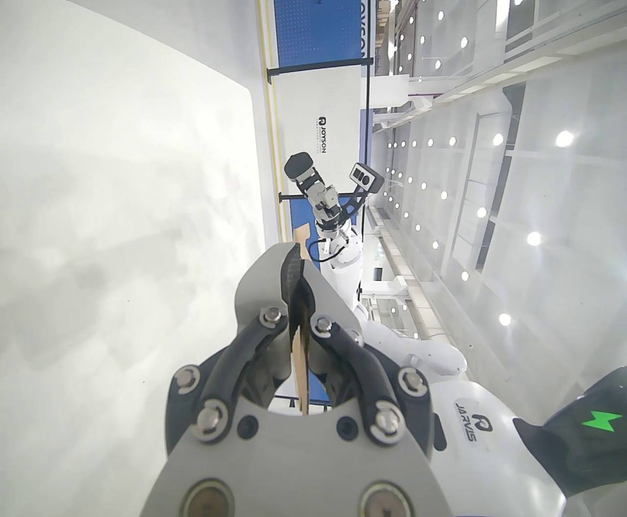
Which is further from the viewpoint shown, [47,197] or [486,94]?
[486,94]

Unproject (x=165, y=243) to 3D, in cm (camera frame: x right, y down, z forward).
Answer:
(-19.6, -2.8, 33.8)

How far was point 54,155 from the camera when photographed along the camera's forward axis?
0.19 metres

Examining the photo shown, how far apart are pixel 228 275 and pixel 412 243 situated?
7.22 metres

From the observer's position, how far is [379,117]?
5.54 metres

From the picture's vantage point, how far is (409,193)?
22.499 feet

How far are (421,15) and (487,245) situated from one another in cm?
501.8

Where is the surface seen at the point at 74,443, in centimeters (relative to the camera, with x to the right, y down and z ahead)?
(-21.9, 17.6, 20.3)

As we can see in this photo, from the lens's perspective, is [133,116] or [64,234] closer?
[64,234]

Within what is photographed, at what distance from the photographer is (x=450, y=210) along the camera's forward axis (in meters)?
5.49

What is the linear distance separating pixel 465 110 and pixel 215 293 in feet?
21.95

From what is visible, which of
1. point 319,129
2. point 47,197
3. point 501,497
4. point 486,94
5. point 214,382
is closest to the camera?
point 214,382

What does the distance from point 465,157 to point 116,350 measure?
6460 millimetres

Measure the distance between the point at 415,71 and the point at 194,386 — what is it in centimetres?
707.8

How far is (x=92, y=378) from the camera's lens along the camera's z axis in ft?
0.75

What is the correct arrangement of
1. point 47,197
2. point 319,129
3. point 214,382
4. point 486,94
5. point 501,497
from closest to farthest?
point 214,382, point 47,197, point 501,497, point 319,129, point 486,94

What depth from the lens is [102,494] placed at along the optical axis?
0.22 meters

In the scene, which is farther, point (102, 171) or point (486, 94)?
point (486, 94)

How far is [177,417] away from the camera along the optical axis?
6.3cm

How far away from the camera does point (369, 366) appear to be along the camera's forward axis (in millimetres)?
70

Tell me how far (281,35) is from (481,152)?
14.722 feet

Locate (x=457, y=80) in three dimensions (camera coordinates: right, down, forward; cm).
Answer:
(312.0, -359.3, 432.9)

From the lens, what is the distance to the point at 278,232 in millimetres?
3357
